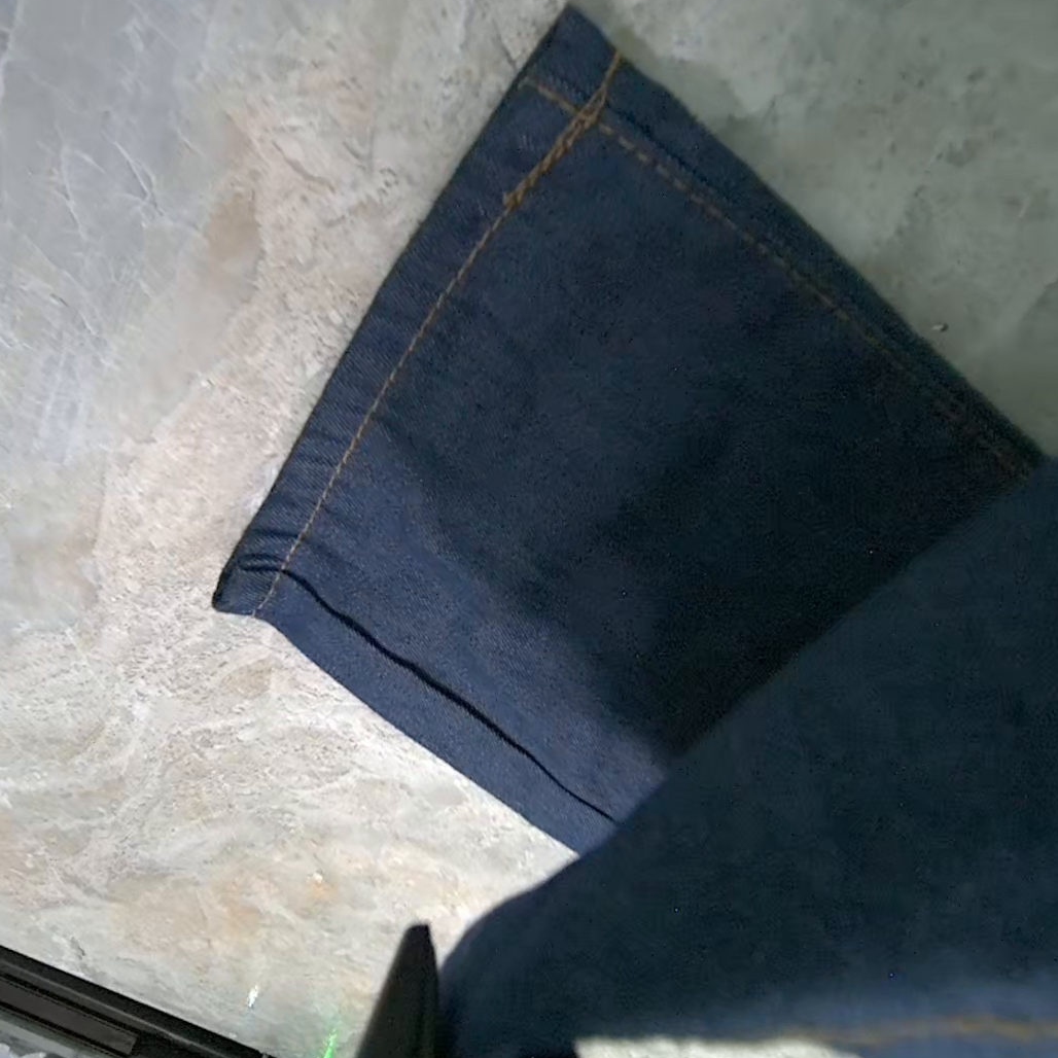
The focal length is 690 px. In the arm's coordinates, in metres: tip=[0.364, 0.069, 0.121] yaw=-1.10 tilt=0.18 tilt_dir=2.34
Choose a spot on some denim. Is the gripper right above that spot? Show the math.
Denim: at (555, 555)
Going straight down, the gripper lands at: (514, 553)
Offset right in the image ≈ 0.011 m
Offset up in the image ≈ 0.000 m
Image right, in the arm's axes = (cos(yaw), sin(yaw)) = (cos(-1.10), sin(-1.10)) = (0.454, -0.891)
Image up, in the arm's axes = (-sin(yaw), cos(yaw)) = (0.891, 0.454)
Move = offset right · image right + offset up · image up = 0.011 · (0.454, -0.891) + 0.000 · (0.891, 0.454) = (0.005, -0.010) m
Target = tip + move = (0.364, 0.069) + (0.005, -0.010) = (0.369, 0.059) m
Length of the move = √(0.005² + (-0.010)²) = 0.011 m
Lined up (within 0.02 m)? 0.011 < 0.02, so yes
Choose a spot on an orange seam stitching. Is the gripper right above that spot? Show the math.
Orange seam stitching: at (583, 121)
Going straight down, the gripper lands at: (514, 553)
Offset right in the image ≈ 0.011 m
Offset up in the image ≈ 0.093 m
Image right, in the arm's axes = (cos(yaw), sin(yaw)) = (cos(-1.10), sin(-1.10)) = (0.454, -0.891)
Image up, in the arm's axes = (-sin(yaw), cos(yaw)) = (0.891, 0.454)
Move = offset right · image right + offset up · image up = 0.011 · (0.454, -0.891) + 0.093 · (0.891, 0.454) = (0.088, 0.032) m
Target = tip + move = (0.364, 0.069) + (0.088, 0.032) = (0.452, 0.101) m
Length of the move = √(0.088² + 0.032²) = 0.094 m
Lined up (within 0.02 m)? 0.094 ≥ 0.02, so no
